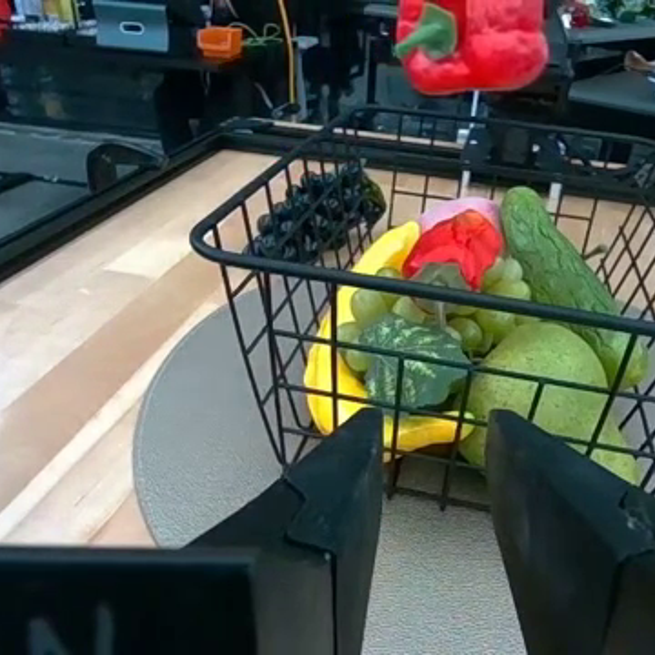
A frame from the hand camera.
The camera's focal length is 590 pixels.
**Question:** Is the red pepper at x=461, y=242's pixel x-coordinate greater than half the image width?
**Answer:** yes

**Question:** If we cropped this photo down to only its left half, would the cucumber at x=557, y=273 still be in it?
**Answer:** no

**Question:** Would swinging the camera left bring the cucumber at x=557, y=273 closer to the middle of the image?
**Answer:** no

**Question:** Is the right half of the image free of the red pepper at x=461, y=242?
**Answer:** no

